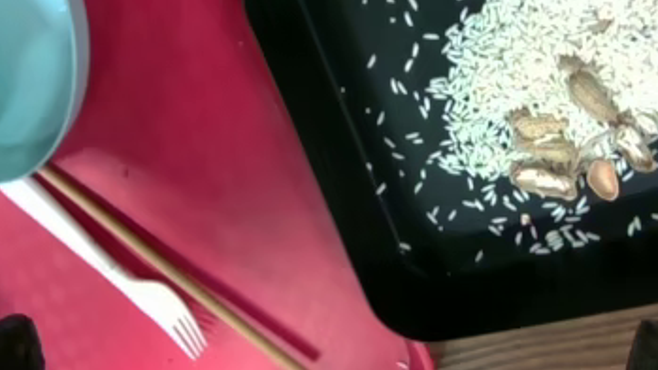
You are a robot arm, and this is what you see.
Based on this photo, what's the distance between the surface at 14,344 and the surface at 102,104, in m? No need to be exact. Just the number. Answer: 0.26
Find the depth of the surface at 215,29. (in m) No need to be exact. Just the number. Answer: 0.29
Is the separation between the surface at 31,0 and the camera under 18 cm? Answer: no
